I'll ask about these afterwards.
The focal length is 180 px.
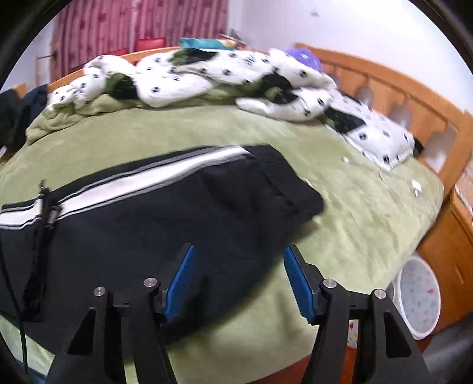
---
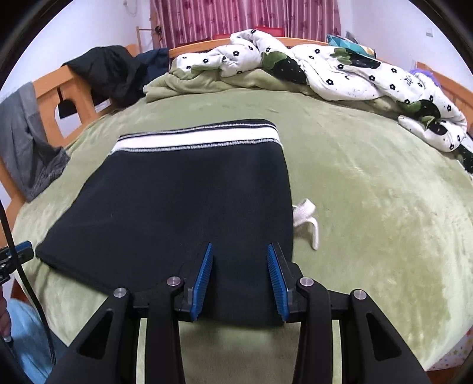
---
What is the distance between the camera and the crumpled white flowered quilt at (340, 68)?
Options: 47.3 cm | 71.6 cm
47.3 cm
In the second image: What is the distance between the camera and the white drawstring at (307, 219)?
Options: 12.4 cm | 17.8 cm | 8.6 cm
17.8 cm
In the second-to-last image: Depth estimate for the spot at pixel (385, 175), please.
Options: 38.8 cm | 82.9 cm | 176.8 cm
38.8 cm
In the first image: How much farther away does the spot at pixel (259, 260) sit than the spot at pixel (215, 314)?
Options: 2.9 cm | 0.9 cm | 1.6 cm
2.9 cm
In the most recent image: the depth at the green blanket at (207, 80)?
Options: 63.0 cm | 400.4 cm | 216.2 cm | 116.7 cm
63.0 cm
